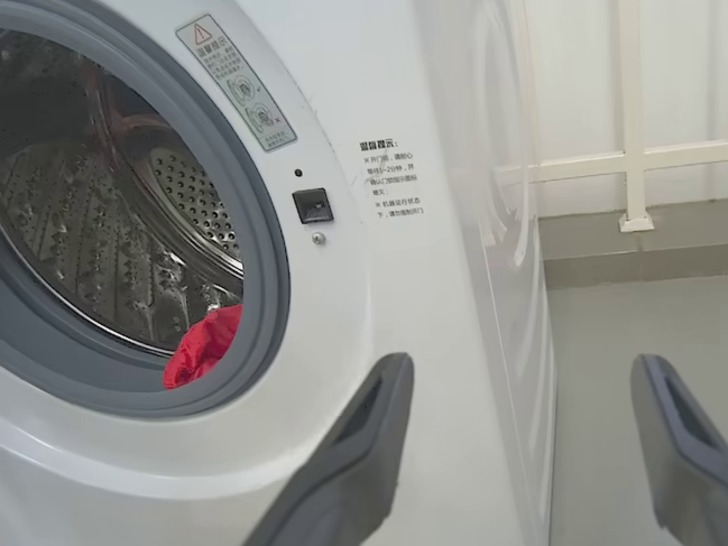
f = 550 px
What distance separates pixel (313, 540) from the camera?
7.0 centimeters
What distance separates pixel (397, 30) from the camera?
27.0 centimeters
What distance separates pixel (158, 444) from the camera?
50.2 centimeters
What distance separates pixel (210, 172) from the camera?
36.1 centimeters
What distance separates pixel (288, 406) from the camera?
43.6 centimeters
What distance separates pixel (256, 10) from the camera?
29.0 centimeters
